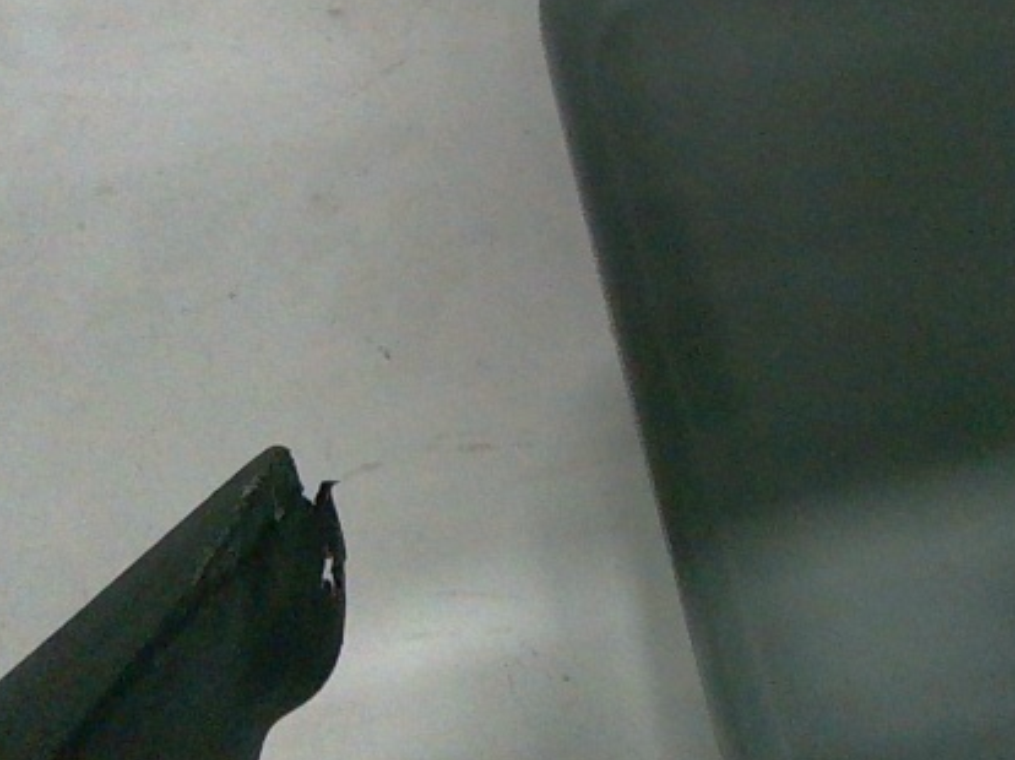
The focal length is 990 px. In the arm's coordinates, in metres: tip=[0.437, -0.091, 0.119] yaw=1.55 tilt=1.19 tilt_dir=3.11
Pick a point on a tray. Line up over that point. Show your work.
Tray: at (989, 204)
Spot straight below the gripper: (676, 602)
Offset right in the picture ≈ 0.063 m
Offset up in the picture ≈ 0.071 m
Picture right, in the arm's axes = (cos(yaw), sin(yaw)) = (cos(1.55), sin(1.55)) = (0.021, 1.000)
Picture up, in the arm's axes = (-sin(yaw), cos(yaw)) = (-1.000, 0.021)
Move = offset right × picture right + offset up × picture up = 0.063 × (0.021, 1.000) + 0.071 × (-1.000, 0.021) = (-0.070, 0.064) m
Target = tip + move = (0.437, -0.091) + (-0.070, 0.064) = (0.367, -0.027) m
Distance to move = √((-0.070)² + 0.064²) = 0.095 m
Lined up before the move (within 0.02 m)? 0.095 ≥ 0.02, so no
